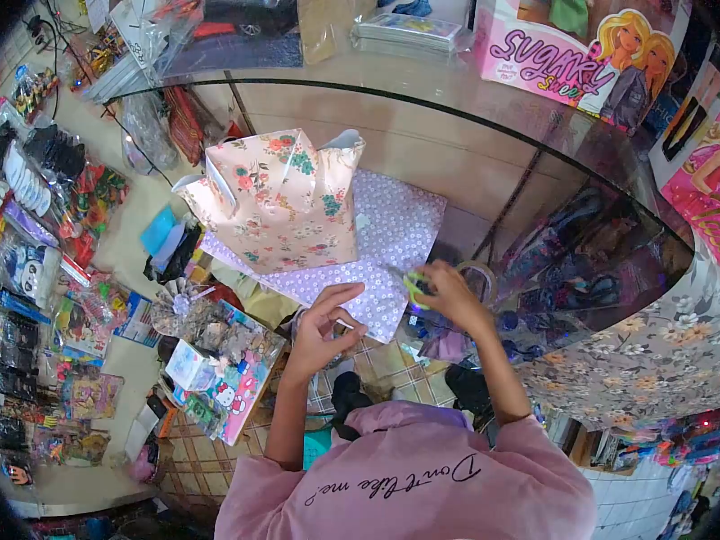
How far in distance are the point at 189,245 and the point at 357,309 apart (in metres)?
0.967

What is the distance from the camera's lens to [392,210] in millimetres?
569

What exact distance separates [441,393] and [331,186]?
53.75 inches

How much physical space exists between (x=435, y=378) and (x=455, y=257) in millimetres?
894

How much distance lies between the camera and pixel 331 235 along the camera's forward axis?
426 mm

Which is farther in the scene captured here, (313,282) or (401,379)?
(401,379)

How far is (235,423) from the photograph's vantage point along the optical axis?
867 mm

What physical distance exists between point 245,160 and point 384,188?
34.8cm

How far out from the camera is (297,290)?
1.765 ft

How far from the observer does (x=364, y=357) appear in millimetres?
1426

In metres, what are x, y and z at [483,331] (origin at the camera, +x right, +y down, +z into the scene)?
(0.172, 0.086, 0.353)

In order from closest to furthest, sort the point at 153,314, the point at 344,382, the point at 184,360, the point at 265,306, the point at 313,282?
the point at 313,282 < the point at 153,314 < the point at 184,360 < the point at 265,306 < the point at 344,382

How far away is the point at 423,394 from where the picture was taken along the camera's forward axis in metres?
1.350

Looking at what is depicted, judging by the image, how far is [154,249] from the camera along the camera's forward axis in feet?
3.458

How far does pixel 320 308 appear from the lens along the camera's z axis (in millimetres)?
341

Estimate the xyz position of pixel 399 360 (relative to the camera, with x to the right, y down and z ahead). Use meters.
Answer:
(0.214, 0.494, 1.441)

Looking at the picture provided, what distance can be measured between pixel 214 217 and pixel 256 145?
4.85 inches

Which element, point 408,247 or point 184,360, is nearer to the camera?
point 408,247

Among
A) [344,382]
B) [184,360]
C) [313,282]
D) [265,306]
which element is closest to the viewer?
[313,282]

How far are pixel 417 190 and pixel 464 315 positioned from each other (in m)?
0.323

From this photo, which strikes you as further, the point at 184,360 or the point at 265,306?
the point at 265,306

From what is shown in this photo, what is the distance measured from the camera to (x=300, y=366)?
0.332 m

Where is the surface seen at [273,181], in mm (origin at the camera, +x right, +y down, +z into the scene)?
(-112, -113, 330)
